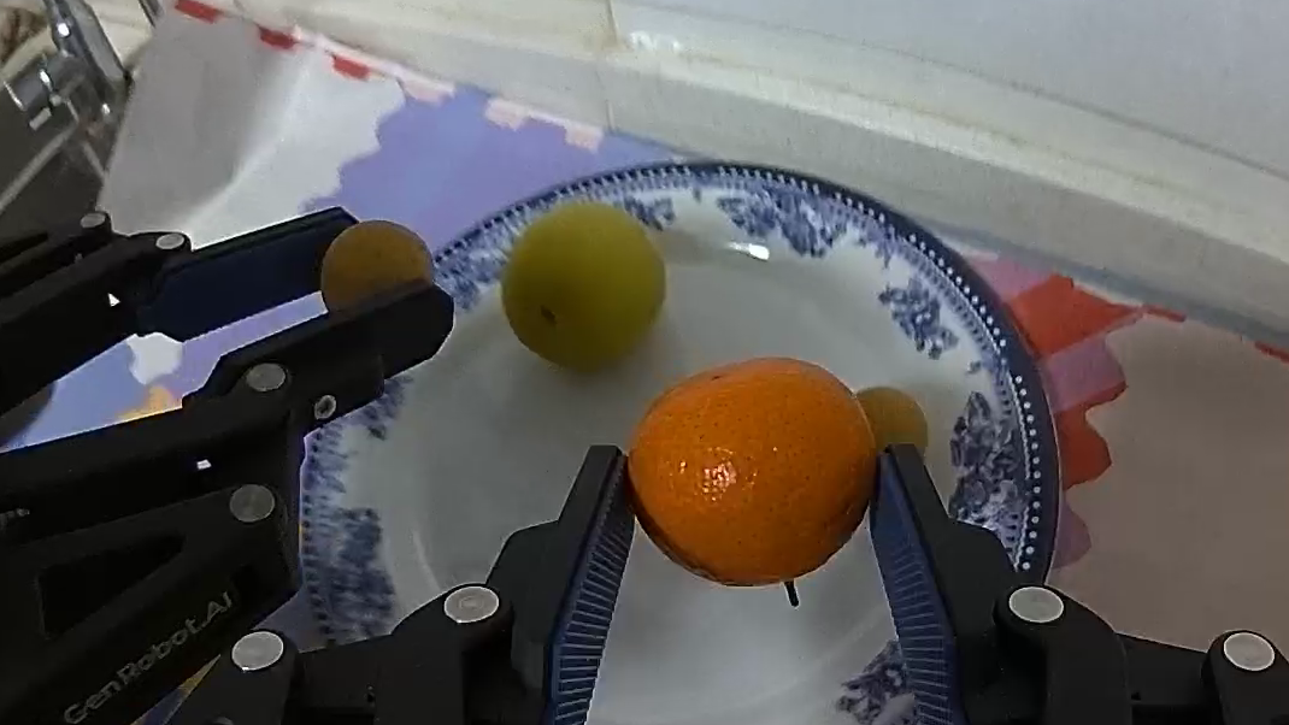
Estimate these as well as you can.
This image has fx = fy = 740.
If a plate must go to the right of both the yellow-green fruit @ [583, 286] and the small brownish-yellow fruit @ [898, 422] in the image, which one must it go beside, the small brownish-yellow fruit @ [898, 422] or the yellow-green fruit @ [583, 286]?
Answer:
the small brownish-yellow fruit
If a fog effect that thickens with distance were added to this image, which of the small brownish-yellow fruit @ [898, 422] or the small orange @ [751, 465] would stay more clearly visible?
Answer:
the small orange
In a top-to-bottom list of what's in the photo, would the small orange @ [751, 465] be placed ahead of the yellow-green fruit @ [583, 286]?
Answer:
no
Sliding the yellow-green fruit @ [583, 286] straight sideways in the image until it meets the small brownish-yellow fruit @ [898, 422], which direction would it travel: right or left?
Answer:
right
First claim: the small brownish-yellow fruit @ [898, 422] is closer to the camera than the small orange @ [751, 465]. Second claim: the small orange @ [751, 465] is closer to the camera than the small brownish-yellow fruit @ [898, 422]. Which should be accepted, the first claim or the second claim?
Answer:
the second claim
